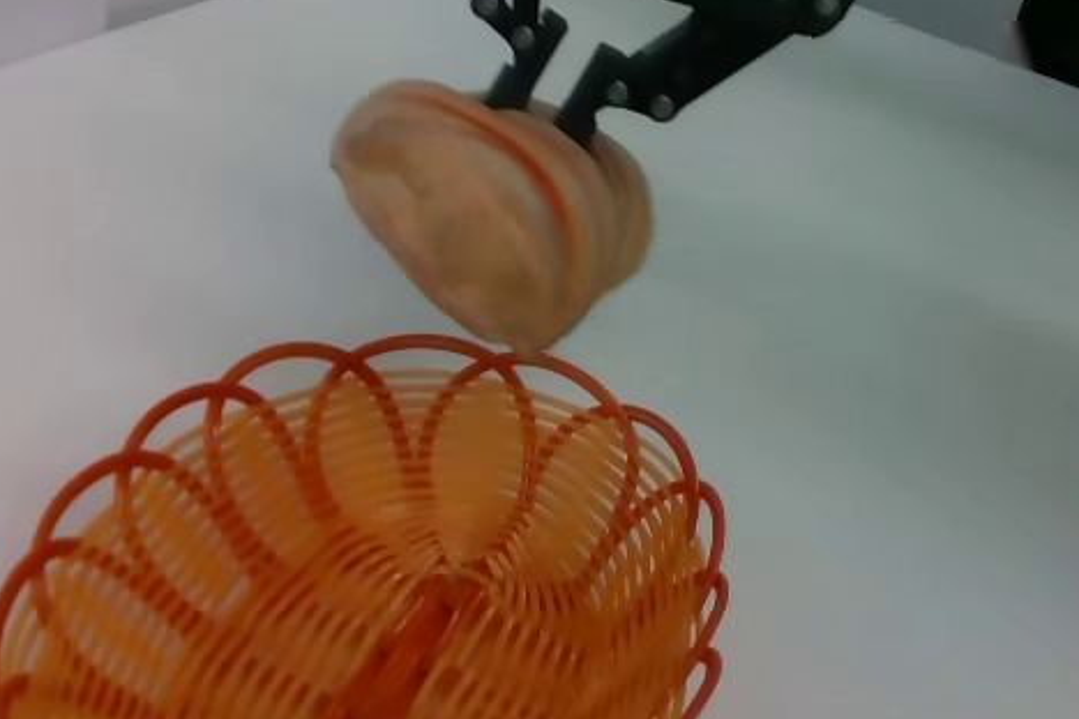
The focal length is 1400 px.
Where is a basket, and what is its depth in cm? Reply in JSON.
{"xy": [367, 625], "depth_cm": 31.4}
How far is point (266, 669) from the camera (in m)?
0.30
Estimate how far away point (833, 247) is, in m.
0.56
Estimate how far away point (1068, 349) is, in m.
0.54
